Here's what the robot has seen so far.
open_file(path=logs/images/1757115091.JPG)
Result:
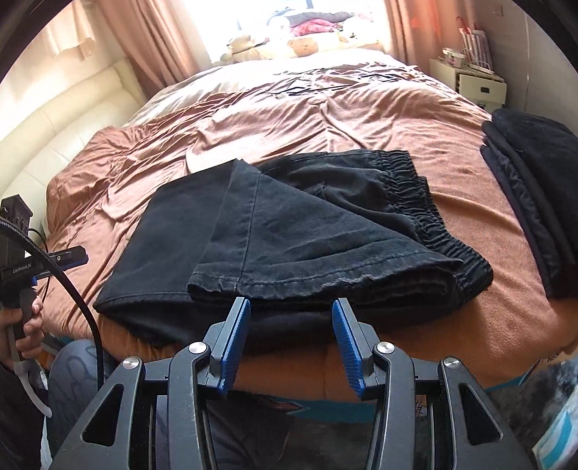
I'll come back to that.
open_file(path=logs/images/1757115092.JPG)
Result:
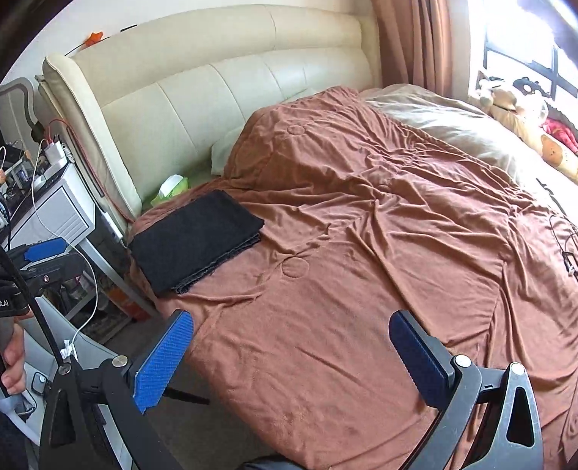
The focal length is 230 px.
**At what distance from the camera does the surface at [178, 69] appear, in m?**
roughly 0.618 meters

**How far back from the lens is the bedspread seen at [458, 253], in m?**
roughly 0.493 meters

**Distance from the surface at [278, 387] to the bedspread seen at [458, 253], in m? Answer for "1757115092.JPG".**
roughly 0.511 meters

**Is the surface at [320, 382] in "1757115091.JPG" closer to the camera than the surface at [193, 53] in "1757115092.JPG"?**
yes

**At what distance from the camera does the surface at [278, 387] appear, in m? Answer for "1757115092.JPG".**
roughly 0.311 meters

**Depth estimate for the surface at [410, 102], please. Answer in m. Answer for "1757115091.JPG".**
roughly 0.405 meters

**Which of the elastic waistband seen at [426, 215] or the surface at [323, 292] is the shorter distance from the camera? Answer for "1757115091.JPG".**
the surface at [323, 292]

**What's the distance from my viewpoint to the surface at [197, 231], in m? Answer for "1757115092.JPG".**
roughly 0.512 meters

